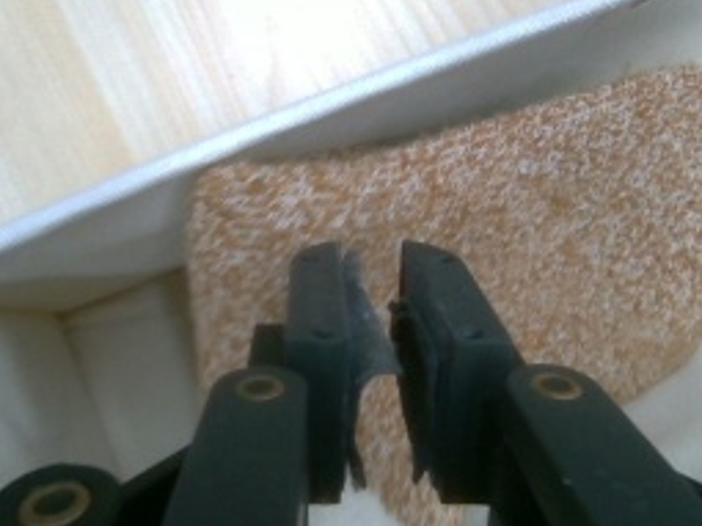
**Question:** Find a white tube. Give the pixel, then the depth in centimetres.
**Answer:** The camera can't see the white tube from here.

**Question:** Give a pixel on the cloth, and its distance along the optical axis in centimetres.
**Answer:** (502, 221), 16.6 centimeters

